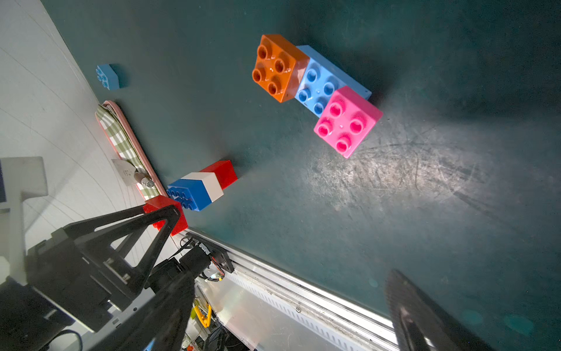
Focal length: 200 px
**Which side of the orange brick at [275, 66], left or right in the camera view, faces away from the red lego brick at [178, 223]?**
Right

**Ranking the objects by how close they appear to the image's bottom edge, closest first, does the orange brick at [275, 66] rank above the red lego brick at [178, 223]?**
No

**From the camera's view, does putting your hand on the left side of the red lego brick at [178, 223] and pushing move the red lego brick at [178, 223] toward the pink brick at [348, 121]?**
Yes

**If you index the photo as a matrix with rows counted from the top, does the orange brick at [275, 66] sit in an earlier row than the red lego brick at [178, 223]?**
Yes

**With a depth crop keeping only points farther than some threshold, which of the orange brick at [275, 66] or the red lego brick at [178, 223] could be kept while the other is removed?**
The red lego brick

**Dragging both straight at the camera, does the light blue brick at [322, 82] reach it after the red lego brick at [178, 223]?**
No

